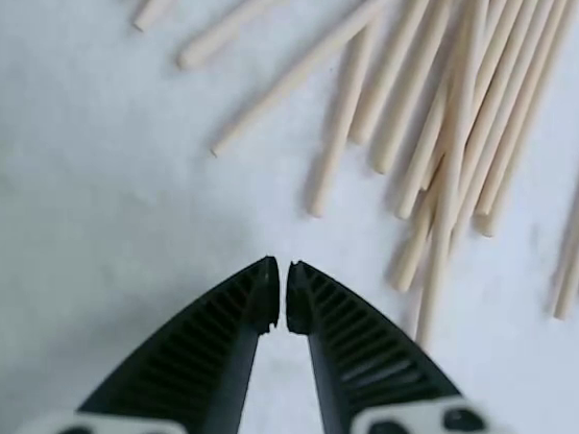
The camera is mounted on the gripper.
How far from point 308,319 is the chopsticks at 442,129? 94 millimeters
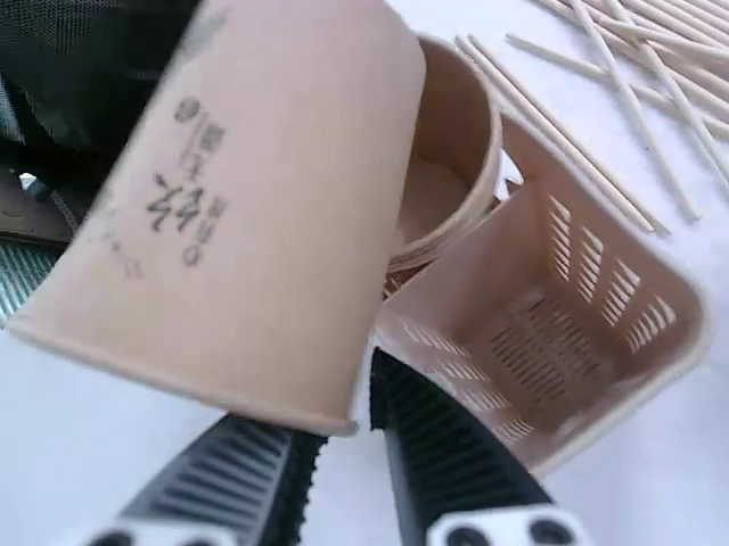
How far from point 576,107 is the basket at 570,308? 117 millimeters
